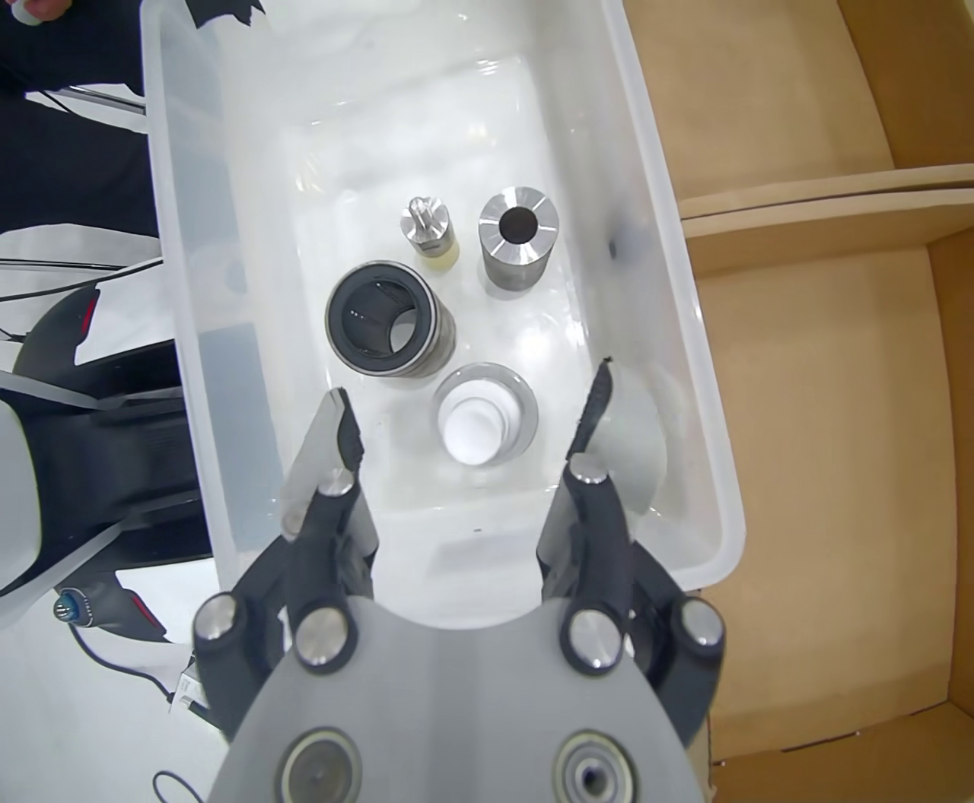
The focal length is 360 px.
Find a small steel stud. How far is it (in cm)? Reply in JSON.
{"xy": [428, 228], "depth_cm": 17.9}
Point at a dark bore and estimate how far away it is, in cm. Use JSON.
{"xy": [517, 235], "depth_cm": 17.3}
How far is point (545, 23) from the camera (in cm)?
18.9
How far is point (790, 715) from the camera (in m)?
0.204
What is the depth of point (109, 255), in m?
0.729
